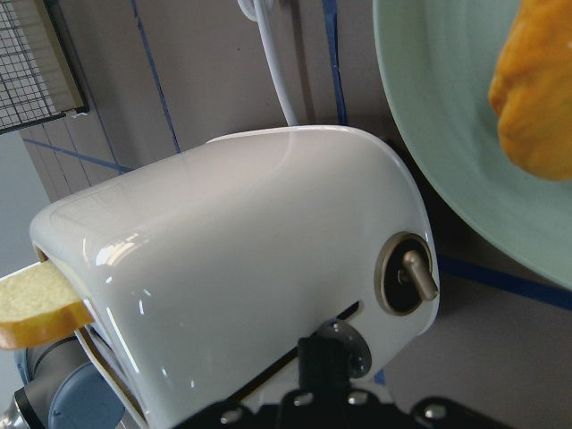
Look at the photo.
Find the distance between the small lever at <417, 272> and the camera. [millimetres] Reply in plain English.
From the look of it, the small lever at <417, 272> is 183 mm from the camera.
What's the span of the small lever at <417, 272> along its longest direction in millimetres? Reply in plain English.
In real life, the small lever at <417, 272> is about 24 mm long.
